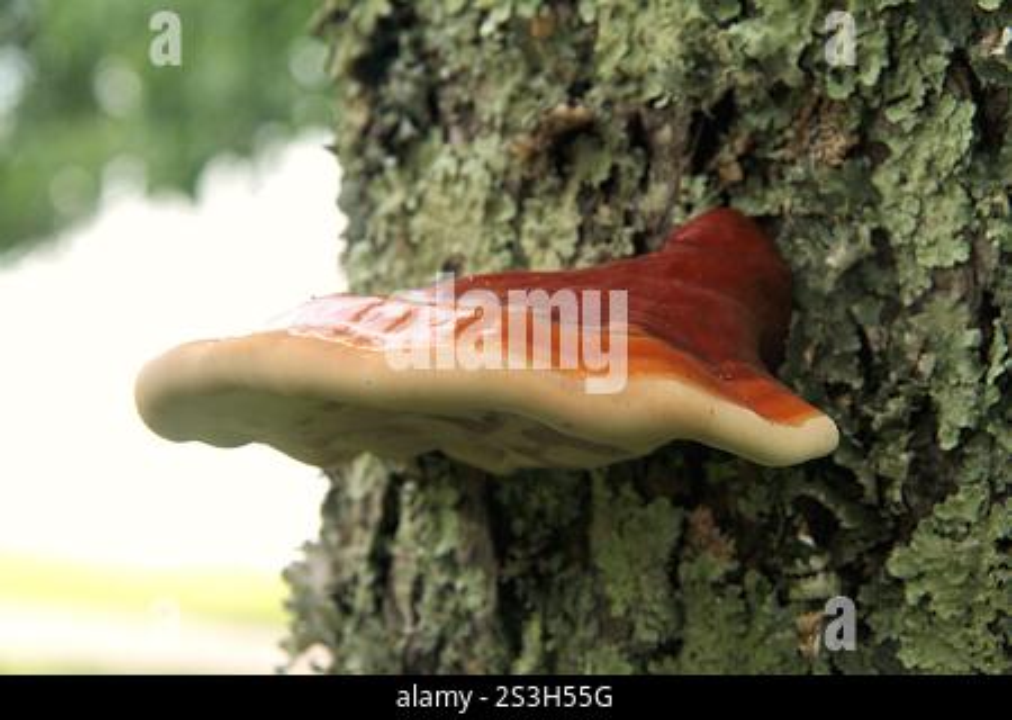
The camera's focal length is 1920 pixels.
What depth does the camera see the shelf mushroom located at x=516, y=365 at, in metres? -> About 0.410 meters from the camera.
